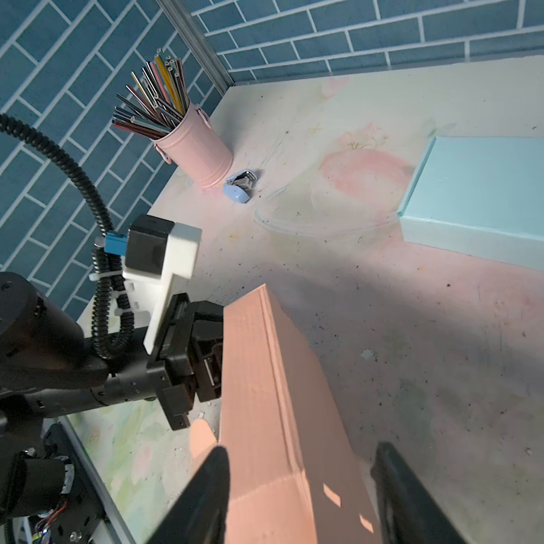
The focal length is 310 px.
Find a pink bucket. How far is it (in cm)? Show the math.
Location: (191, 146)
Opposite edges: (181, 168), (216, 133)
Size in the image = √((216 − 181)² + (168 − 133)²) = 49 px
Physical size ≈ 8.6 cm
Distance = focal length × physical size / size in the image = 310 × 8.6 / 49 = 54.4 cm
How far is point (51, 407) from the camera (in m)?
0.239
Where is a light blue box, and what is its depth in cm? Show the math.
Location: (499, 199)
Opposite edges: (489, 258), (515, 138)
Size in the image = √((515 − 489)² + (258 − 138)²) = 123 px
Physical size ≈ 11.3 cm
Distance = focal length × physical size / size in the image = 310 × 11.3 / 123 = 28.5 cm
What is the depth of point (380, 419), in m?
0.294
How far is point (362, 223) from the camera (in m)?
0.397
